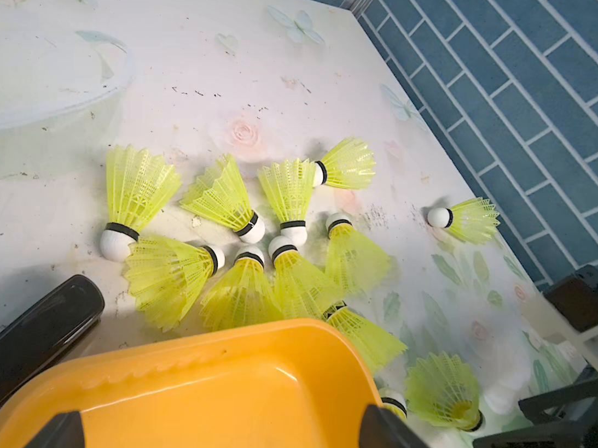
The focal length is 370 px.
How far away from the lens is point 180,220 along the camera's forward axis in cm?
32.1

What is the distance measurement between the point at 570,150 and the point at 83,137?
678mm

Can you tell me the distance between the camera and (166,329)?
0.880 ft

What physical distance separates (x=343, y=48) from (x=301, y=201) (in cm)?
42.2

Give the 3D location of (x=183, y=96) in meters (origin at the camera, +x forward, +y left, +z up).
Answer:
(0.388, 0.131, 0.133)

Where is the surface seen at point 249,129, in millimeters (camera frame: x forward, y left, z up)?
(431, 62, 105)

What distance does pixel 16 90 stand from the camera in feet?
0.890

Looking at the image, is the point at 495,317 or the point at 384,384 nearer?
the point at 384,384

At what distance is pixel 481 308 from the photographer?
0.547m

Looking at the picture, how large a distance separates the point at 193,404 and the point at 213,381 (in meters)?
0.021

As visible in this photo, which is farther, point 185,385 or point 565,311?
point 565,311

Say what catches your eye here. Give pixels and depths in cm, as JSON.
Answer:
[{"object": "black case", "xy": [14, 355], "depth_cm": 17.4}]

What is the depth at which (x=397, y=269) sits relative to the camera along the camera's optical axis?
476 mm

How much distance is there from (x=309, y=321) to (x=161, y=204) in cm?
14.4

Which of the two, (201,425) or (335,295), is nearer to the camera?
(201,425)

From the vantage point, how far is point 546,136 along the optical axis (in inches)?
25.76

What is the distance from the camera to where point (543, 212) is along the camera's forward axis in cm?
68.1

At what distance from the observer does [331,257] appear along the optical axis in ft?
1.280
